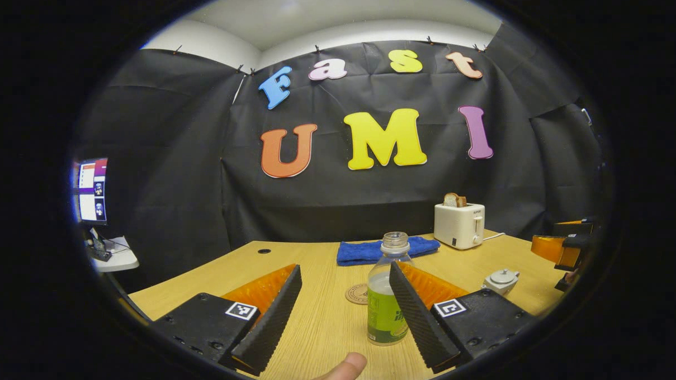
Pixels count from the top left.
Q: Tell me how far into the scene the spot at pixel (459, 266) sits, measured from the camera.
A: About 34.3 cm.
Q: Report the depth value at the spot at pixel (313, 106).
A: About 79.8 cm.
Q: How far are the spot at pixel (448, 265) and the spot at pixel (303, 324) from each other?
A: About 38.5 cm.
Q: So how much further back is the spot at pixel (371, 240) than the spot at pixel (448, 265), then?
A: About 32.4 cm.
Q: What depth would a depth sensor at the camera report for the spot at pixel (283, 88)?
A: About 85.7 cm.
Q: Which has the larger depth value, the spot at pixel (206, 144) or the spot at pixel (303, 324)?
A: The spot at pixel (206, 144).
